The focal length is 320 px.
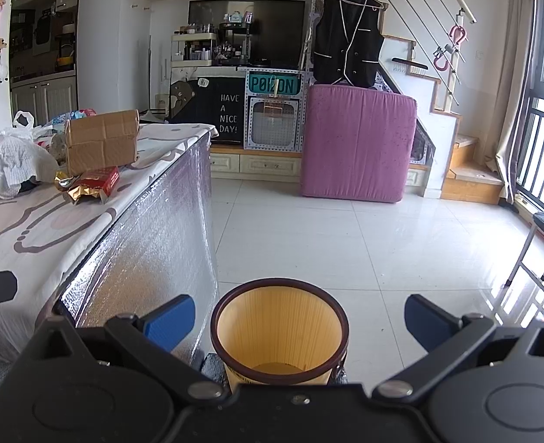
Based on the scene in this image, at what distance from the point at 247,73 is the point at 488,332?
223.3 cm

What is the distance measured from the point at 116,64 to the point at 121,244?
2.273 meters

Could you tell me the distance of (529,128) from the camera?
2.040m

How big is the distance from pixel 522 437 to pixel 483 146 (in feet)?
10.303

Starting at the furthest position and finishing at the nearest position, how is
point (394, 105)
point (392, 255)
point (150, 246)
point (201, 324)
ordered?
point (394, 105), point (392, 255), point (201, 324), point (150, 246)

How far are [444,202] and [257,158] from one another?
147.4 centimetres

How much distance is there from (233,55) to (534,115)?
2.519m

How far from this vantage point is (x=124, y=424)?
45 mm

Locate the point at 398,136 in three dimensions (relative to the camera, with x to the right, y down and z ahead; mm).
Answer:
(822, -559, 1955)

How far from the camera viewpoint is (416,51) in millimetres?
1834

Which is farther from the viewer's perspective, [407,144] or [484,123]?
[484,123]

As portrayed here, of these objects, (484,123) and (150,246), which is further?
(484,123)

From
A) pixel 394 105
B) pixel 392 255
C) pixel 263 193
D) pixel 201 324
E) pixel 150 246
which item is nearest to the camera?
pixel 150 246

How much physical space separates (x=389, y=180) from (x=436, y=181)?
50.4cm

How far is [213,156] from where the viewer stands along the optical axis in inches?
92.45

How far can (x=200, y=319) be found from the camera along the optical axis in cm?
70.3

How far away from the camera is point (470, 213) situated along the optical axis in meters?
2.120

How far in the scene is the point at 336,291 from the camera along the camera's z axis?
1.383 m

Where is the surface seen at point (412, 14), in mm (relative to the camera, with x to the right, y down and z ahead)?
(917, -1413, 1715)

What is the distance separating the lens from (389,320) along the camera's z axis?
1227 mm

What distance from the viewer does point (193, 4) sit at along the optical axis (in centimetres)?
216.8

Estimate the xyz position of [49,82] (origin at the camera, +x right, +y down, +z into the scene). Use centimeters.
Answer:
(-194.5, -116.1, 210.6)

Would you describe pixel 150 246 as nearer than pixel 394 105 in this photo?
Yes
